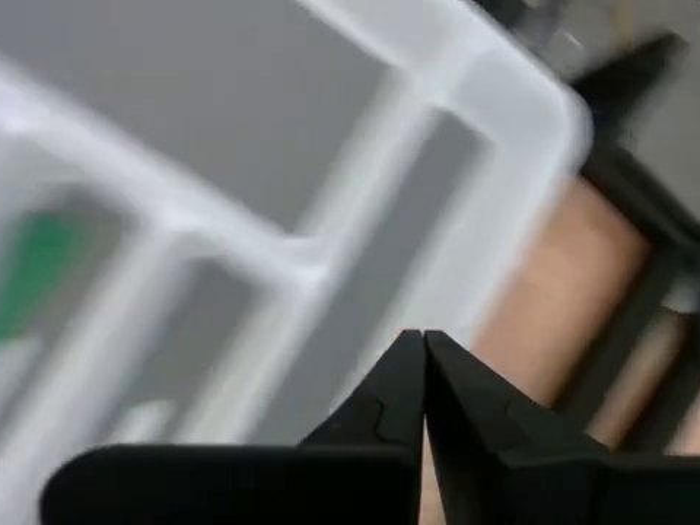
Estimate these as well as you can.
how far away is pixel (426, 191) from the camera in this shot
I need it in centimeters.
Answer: roughly 22.5 centimeters
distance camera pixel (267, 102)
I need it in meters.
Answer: roughly 0.211 meters
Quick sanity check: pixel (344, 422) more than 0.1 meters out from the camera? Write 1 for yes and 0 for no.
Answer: 0
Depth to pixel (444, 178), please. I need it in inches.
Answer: roughly 8.9 inches
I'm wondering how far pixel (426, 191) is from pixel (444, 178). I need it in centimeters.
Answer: roughly 1.1 centimeters
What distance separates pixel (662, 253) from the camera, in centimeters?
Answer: roughly 24.2 centimeters
